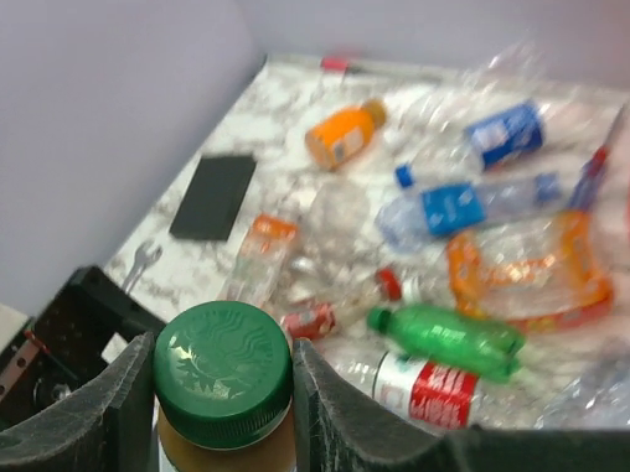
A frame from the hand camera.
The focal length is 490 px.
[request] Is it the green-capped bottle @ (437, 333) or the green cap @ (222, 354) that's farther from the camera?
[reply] The green-capped bottle
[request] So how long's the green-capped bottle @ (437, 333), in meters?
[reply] Approx. 0.154 meters
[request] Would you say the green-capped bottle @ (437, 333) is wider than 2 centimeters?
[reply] Yes
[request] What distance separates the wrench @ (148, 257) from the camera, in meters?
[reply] Approx. 0.800 meters
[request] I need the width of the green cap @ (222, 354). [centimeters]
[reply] Approx. 3.5 centimeters
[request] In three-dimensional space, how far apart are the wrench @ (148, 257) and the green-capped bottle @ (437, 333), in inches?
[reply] Approx. 19.0 inches
